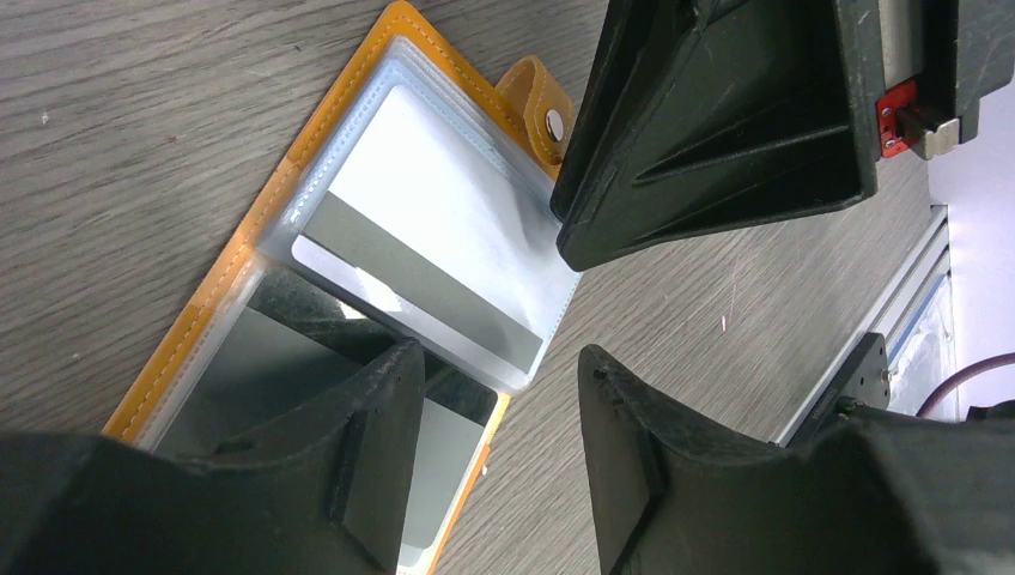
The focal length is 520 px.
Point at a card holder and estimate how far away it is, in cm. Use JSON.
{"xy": [393, 246], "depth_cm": 14.0}
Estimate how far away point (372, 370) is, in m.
0.115
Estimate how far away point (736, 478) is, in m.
0.046
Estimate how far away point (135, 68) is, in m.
0.114
